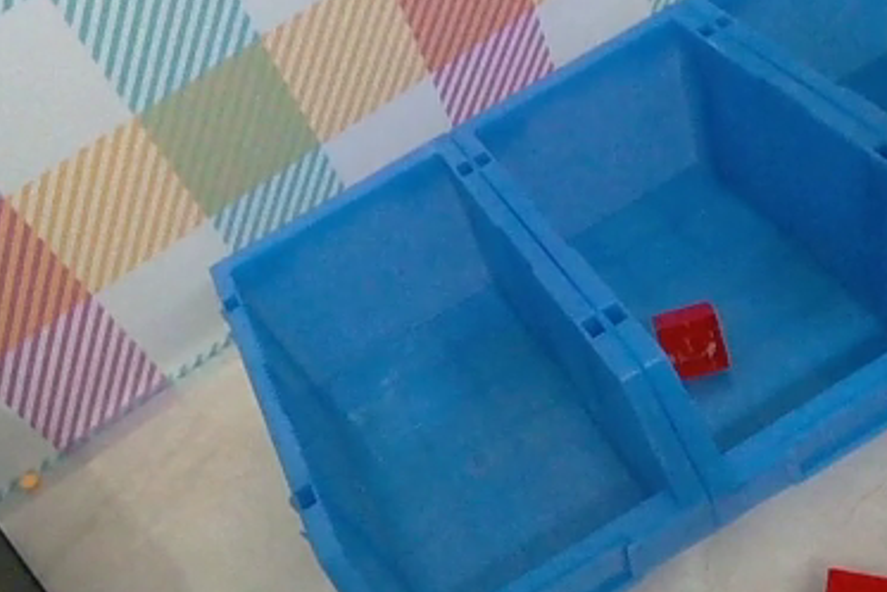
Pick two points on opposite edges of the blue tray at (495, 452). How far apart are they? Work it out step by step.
Actual size ≈ 24.9 cm
Edge pixels: (594, 52), (828, 463)
Size in pixels = √((828 − 594)² + (463 − 52)²) = 473 px
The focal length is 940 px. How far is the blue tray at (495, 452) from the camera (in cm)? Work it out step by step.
Distance from the camera = focal length × actual size ÷ size in pixels = 940 × 24.9 ÷ 473 = 49.5 cm
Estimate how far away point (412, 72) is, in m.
0.619
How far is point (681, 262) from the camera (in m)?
0.547
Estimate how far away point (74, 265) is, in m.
0.574
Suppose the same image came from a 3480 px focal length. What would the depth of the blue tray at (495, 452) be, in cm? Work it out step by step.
Distance from the camera = focal length × actual size ÷ size in pixels = 3480 × 24.9 ÷ 473 = 183.2 cm
